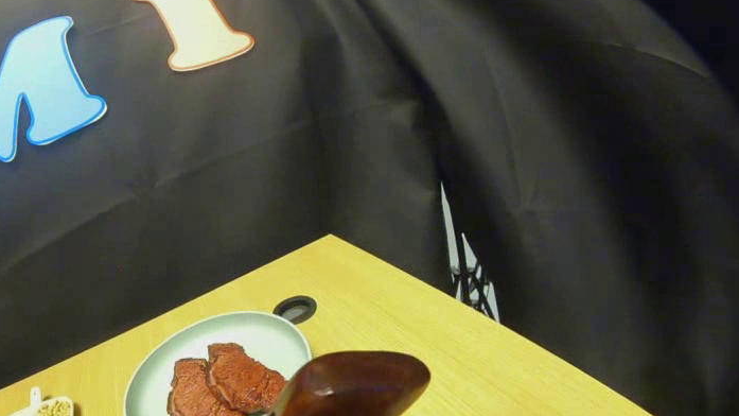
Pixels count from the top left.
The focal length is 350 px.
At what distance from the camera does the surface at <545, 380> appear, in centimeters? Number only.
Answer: 24.7
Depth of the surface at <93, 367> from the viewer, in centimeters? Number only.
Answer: 29.5
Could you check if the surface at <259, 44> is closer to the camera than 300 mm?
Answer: no
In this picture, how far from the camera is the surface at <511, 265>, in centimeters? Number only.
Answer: 65.2
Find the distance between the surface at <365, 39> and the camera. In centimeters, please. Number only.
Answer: 63.9
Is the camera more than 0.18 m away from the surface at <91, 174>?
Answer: yes
